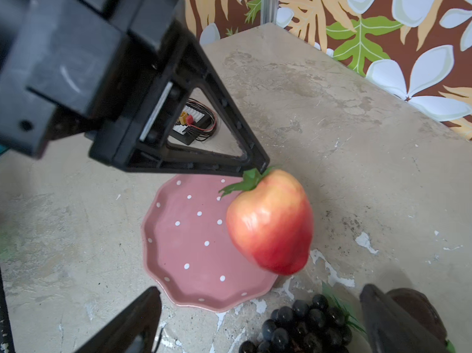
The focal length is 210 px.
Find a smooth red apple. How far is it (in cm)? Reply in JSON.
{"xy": [269, 222], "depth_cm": 12.1}
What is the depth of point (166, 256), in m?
0.260
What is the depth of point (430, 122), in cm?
43.0
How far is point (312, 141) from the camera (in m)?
0.386
